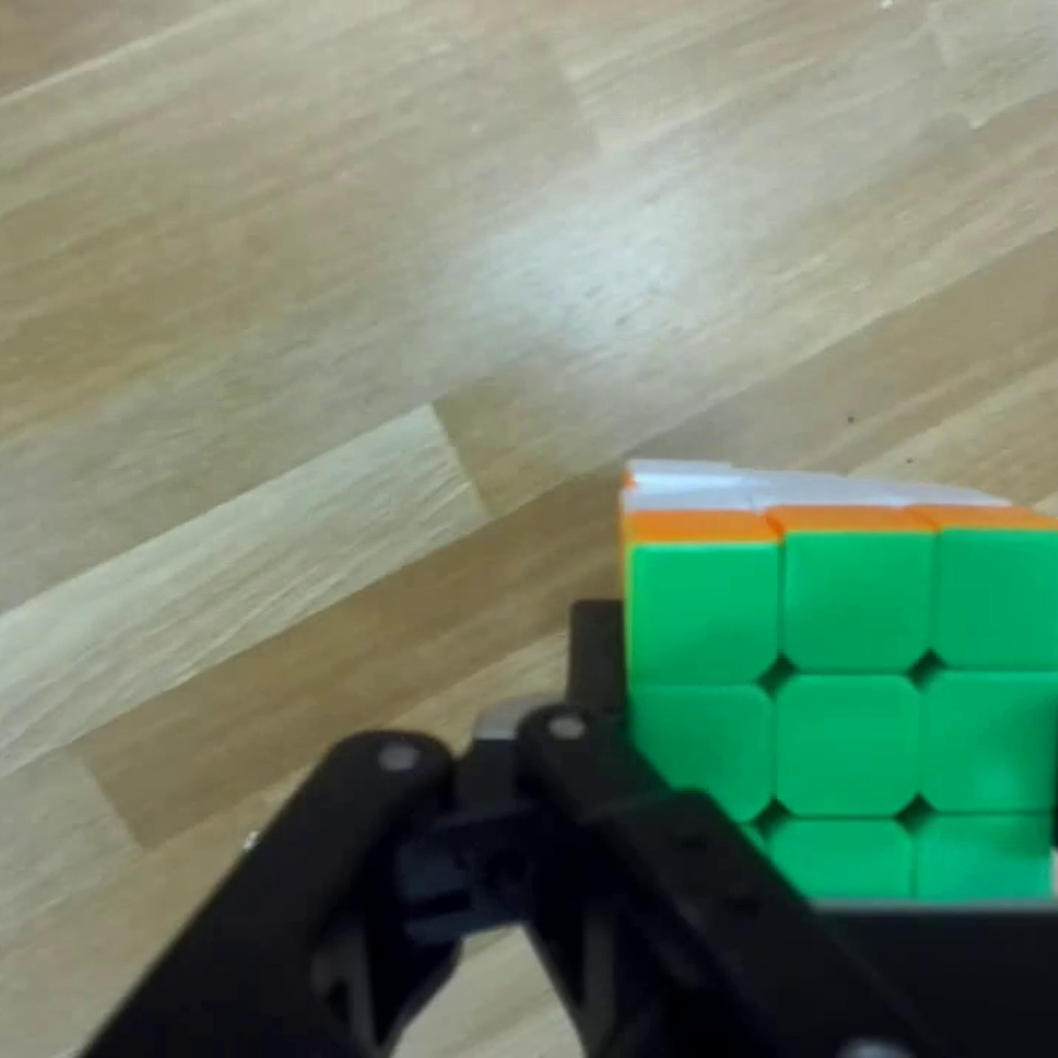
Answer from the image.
### Width across the cube at 844,714, please.
I'd say 0.019 m.

### Give the depth of the cube at 844,714 relative to the camera.
The camera is 0.140 m from the cube at 844,714.

